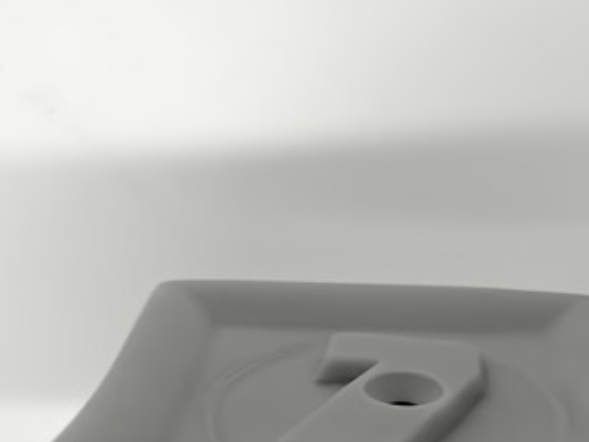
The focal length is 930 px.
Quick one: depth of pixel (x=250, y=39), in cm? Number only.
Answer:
14.9
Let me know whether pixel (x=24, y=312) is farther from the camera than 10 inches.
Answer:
no
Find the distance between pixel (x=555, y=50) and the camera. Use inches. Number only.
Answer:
5.7
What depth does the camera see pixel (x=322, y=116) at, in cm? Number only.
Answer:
15.0
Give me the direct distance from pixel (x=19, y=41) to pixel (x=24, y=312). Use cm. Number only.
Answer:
4.5
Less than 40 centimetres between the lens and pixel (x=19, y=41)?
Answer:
yes
